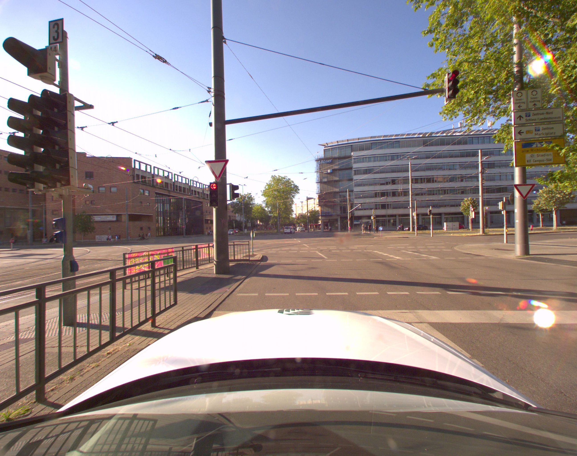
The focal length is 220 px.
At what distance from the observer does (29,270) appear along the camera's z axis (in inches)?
396

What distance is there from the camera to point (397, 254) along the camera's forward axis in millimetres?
11951

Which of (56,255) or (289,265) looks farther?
(56,255)

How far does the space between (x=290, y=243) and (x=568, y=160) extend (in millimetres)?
19141

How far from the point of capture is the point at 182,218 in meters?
61.5

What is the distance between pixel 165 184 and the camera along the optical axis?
66.8 m

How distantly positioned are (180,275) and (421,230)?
44.5 metres

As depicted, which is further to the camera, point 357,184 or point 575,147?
point 357,184

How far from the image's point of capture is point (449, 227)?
40.3 metres

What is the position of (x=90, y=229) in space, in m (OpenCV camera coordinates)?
(-43.55, 0.46, 46.66)

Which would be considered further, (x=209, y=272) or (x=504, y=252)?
(x=504, y=252)

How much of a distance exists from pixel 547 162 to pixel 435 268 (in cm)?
818

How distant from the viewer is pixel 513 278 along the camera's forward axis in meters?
6.29

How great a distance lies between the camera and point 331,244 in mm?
18616

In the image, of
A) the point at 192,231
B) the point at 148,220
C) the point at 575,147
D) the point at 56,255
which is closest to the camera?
the point at 575,147

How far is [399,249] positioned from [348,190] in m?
46.4

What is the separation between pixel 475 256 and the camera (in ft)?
34.9

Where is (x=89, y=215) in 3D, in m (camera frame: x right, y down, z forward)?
(-49.66, -2.78, 52.79)

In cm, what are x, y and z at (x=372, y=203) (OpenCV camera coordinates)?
(2203, -632, 5905)

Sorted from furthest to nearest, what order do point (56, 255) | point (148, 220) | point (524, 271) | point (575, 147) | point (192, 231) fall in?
point (192, 231), point (148, 220), point (56, 255), point (575, 147), point (524, 271)

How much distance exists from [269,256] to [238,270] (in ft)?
12.5

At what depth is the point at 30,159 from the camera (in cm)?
329

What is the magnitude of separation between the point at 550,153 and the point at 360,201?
166ft
